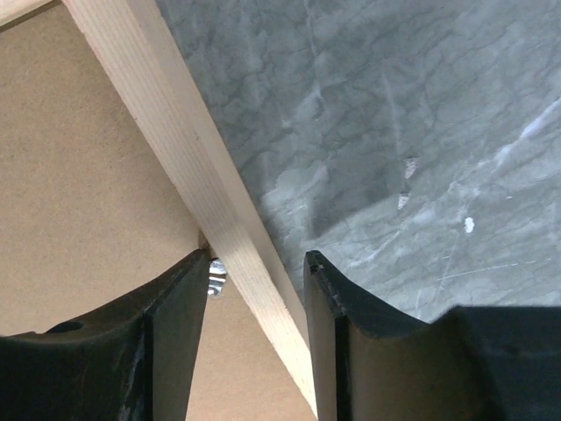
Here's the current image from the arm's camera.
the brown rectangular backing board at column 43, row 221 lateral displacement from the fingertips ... 3 inches left
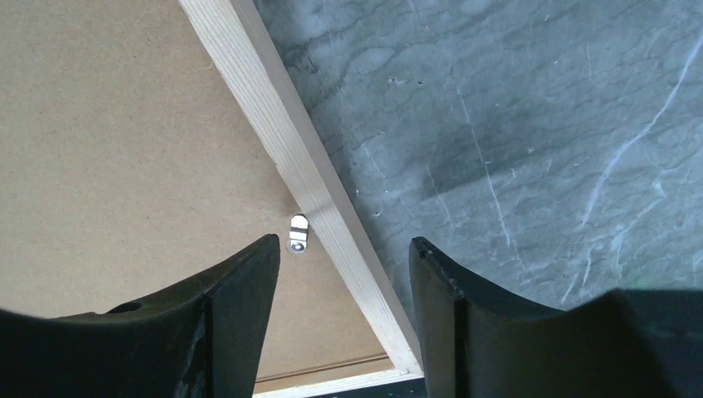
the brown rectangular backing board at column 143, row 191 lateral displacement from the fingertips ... 3 inches left
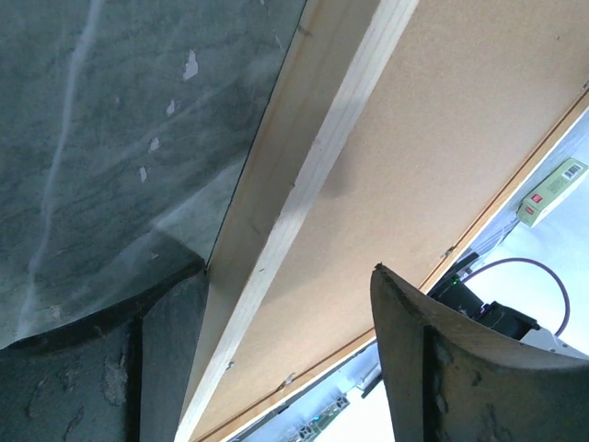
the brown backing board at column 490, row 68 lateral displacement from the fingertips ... 4 inches right
